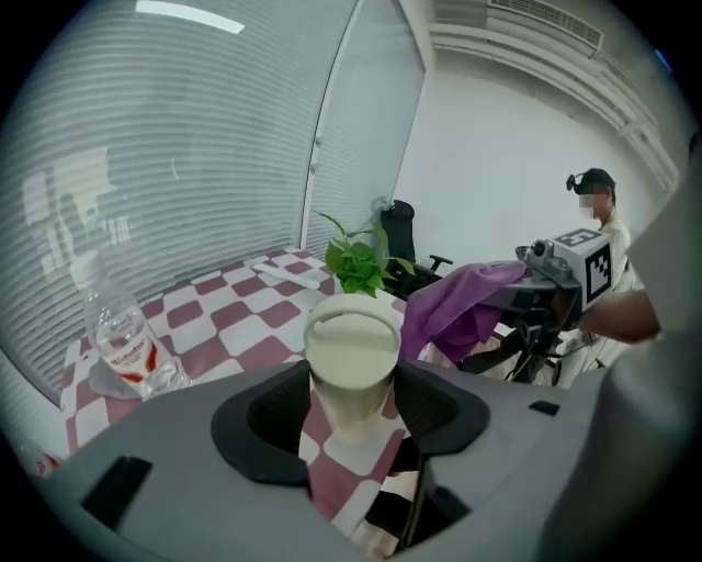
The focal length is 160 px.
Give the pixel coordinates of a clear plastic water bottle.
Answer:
(122,335)

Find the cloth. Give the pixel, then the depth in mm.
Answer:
[455,306], 149 mm

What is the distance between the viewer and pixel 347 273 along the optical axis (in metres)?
0.335

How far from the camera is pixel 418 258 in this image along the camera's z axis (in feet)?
5.485

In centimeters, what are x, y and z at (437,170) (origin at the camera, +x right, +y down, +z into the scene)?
(77.1, -99.8, 124.7)

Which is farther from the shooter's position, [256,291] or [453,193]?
[453,193]

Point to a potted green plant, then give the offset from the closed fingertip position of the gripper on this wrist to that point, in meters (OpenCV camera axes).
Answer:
(357, 265), offset (0.002, -0.085, 0.234)

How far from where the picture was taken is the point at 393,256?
1498 millimetres

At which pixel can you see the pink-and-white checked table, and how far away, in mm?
(236, 319), 306 mm

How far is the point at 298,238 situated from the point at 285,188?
0.236 m

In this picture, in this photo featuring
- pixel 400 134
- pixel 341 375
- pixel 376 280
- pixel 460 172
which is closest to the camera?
pixel 341 375

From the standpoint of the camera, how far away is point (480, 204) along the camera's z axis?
1211mm

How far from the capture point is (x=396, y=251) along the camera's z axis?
151.6cm

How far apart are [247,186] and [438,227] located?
158.0cm

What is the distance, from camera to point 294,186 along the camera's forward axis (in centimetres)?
57.3

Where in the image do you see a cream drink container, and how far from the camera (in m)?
(351, 368), 0.082 m

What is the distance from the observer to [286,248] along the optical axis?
66.1cm

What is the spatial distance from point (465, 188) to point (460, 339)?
163.9cm

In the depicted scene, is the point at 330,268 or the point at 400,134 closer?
the point at 330,268

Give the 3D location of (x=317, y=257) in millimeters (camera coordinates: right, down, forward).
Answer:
(-192, -127, 897)

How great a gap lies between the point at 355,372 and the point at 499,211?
185.6 centimetres

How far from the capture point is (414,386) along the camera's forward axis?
0.229 ft
